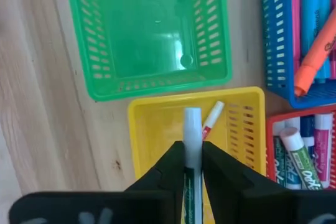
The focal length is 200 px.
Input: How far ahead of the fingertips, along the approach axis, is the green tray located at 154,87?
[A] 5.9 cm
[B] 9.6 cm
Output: A
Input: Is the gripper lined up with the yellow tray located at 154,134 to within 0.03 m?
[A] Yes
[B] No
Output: B
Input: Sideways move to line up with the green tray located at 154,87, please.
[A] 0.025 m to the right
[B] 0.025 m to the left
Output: B
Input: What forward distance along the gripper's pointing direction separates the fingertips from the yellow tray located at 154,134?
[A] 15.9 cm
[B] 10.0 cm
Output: B
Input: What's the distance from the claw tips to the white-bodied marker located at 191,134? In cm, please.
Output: 1.3 cm
